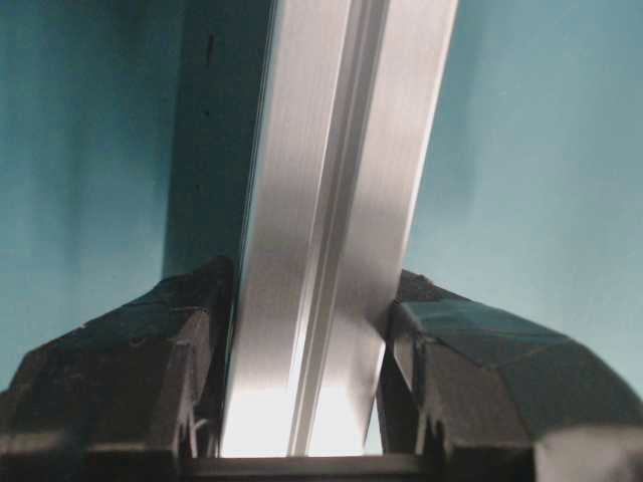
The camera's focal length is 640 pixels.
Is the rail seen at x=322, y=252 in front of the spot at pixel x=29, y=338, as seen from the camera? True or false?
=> true
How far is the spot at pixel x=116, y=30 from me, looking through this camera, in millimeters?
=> Roughly 146 mm from the viewpoint.
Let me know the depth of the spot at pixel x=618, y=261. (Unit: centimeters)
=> 17.8 cm from the camera.
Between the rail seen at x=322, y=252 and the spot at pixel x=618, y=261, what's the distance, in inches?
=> Just about 4.0 in.
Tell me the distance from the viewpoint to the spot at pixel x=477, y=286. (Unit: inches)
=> Close to 7.1 in.
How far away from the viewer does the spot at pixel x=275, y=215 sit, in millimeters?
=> Depth: 113 mm.
